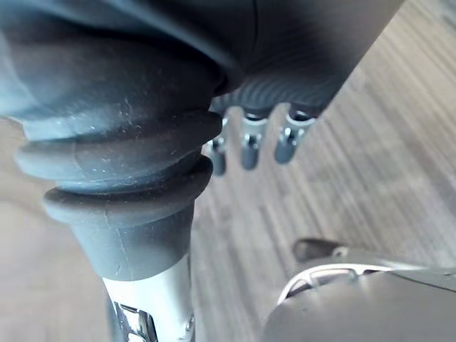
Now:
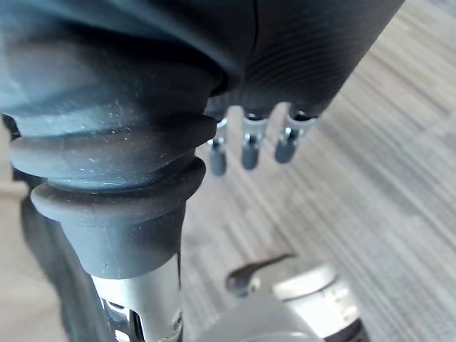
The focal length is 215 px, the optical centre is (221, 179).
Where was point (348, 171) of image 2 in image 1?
[412, 178]
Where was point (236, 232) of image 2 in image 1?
[271, 213]
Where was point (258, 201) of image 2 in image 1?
[302, 189]
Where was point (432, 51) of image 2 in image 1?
out of view
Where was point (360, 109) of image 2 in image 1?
[445, 112]
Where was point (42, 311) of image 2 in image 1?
hidden
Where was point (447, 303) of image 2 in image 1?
out of view
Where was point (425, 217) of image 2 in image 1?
out of view
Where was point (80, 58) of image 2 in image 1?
on the gripper
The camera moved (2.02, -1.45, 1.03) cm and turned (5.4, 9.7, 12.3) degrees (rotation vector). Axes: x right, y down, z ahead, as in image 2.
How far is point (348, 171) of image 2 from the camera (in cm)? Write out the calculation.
In image 1: (412, 178)
Lens distortion: small
Without the rotation = (412, 178) rotated by (-5.4, -9.7, -12.3) degrees = (353, 165)
Shift in y = 165 - 171 = -6 px, too small to triangulate
Depth: about 51.7 cm
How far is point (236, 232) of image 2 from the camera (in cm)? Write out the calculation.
In image 1: (271, 213)
Lens distortion: small
Without the rotation = (271, 213) rotated by (-5.4, -9.7, -12.3) degrees = (243, 225)
Shift in x = 243 - 236 = 7 px, too small to triangulate
Depth: about 55.2 cm
